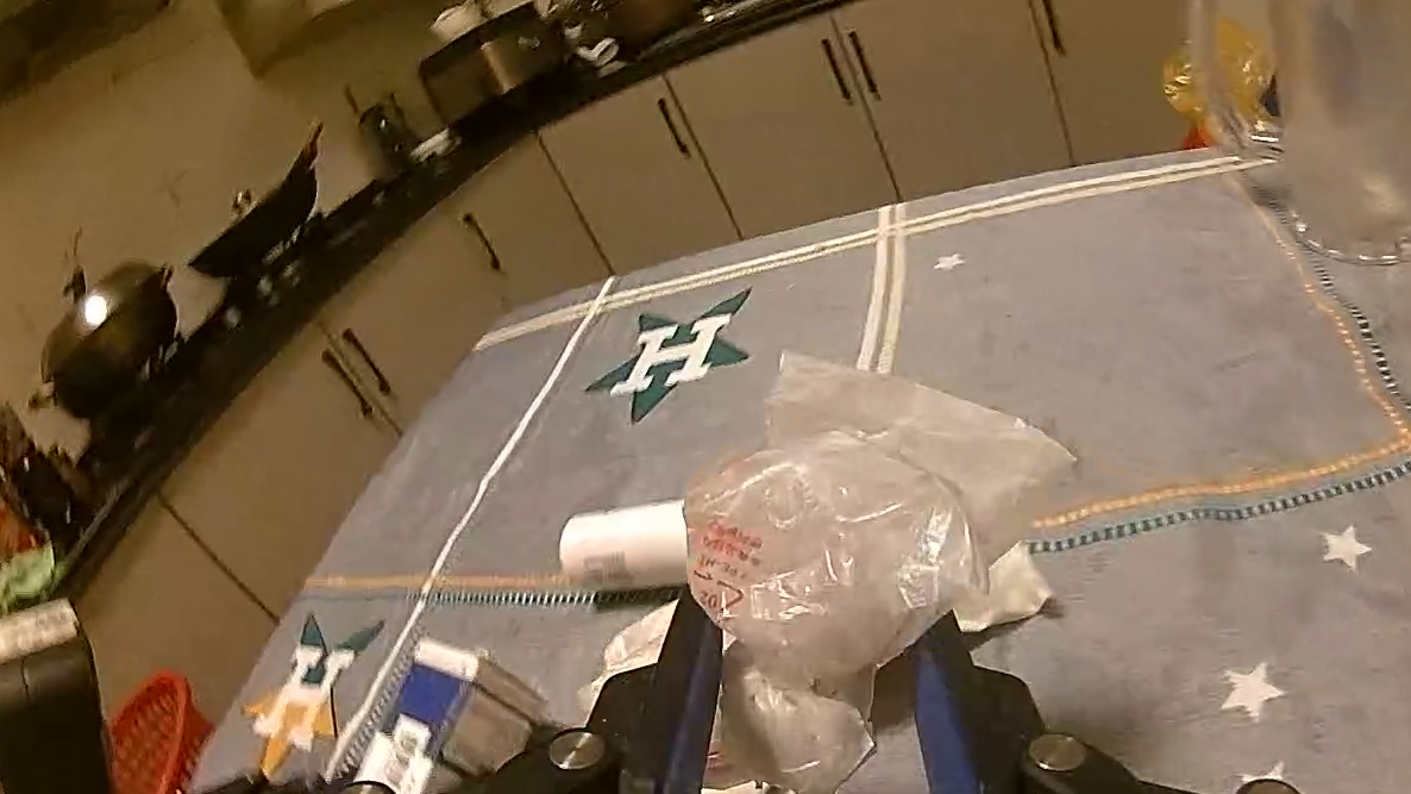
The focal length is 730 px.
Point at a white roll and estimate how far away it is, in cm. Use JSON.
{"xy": [631, 546], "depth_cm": 25.0}
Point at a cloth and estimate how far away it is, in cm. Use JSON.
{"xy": [1318, 557], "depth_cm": 17.2}
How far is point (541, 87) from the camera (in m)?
1.489
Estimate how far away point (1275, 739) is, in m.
0.142
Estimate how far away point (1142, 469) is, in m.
0.225
